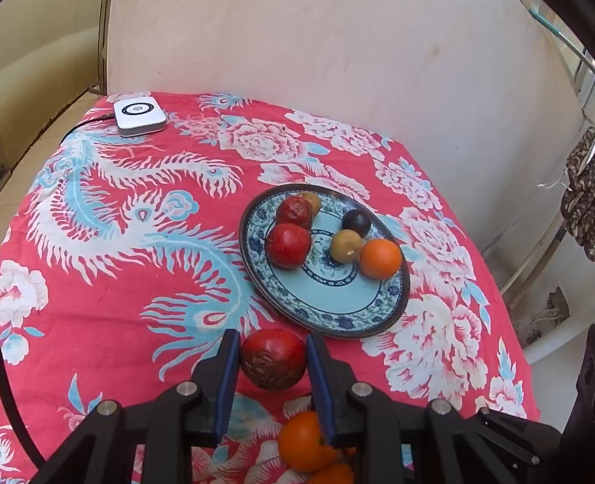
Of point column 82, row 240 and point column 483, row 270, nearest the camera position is point column 82, row 240.
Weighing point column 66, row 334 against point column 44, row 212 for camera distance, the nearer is point column 66, row 334.
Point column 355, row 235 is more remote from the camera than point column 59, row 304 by 9 cm.
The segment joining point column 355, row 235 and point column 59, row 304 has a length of 22 cm.
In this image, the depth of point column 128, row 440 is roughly 5 cm.
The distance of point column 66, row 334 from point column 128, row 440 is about 11 cm.
